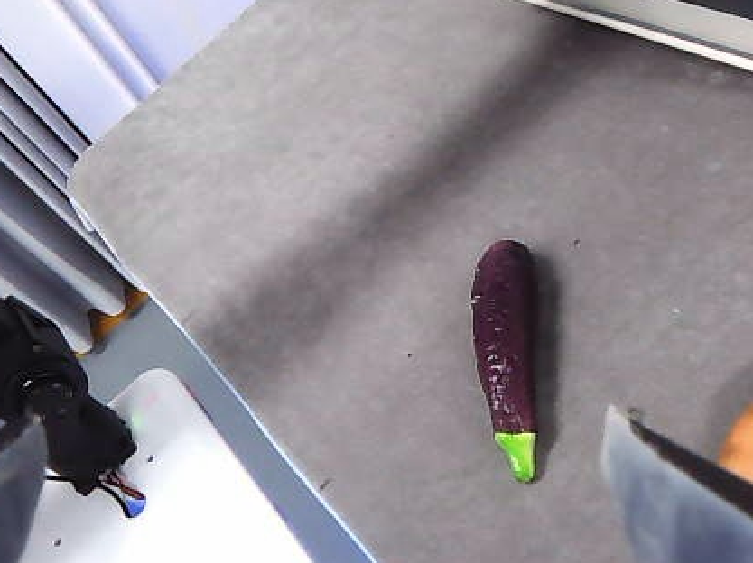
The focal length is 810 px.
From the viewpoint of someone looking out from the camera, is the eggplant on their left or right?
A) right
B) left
A
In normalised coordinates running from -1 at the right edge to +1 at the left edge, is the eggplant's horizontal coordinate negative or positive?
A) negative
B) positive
A
